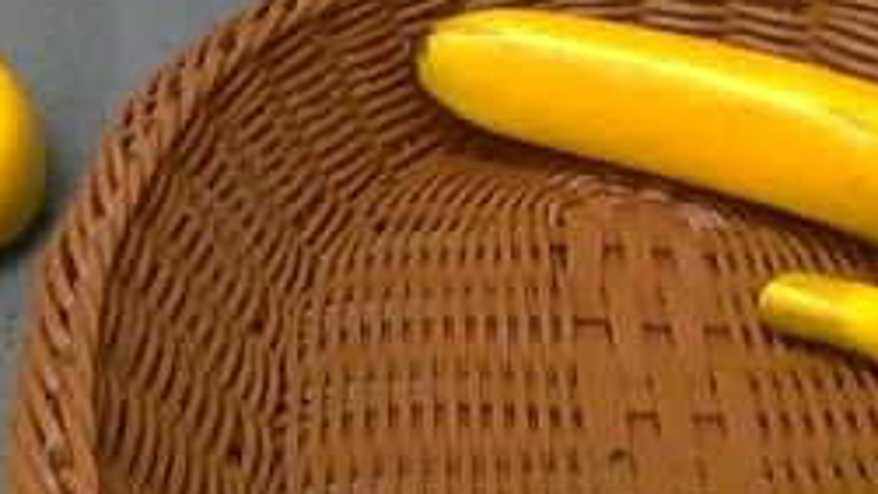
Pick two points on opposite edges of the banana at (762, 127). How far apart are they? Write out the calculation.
Real span ≈ 3.9 cm
Opposite edges: (742, 194), (784, 57)
Apparent span = √((784 − 742)² + (194 − 57)²) = 143 px
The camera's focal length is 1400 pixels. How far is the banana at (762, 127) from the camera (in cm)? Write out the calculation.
Distance = focal length × real span / apparent span = 1400 × 3.9 / 143 = 38.2 cm
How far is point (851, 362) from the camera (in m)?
0.34
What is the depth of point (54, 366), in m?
0.26
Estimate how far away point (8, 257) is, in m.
0.40
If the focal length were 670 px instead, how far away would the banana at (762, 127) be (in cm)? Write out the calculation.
Distance = focal length × real span / apparent span = 670 × 3.9 / 143 = 18.3 cm
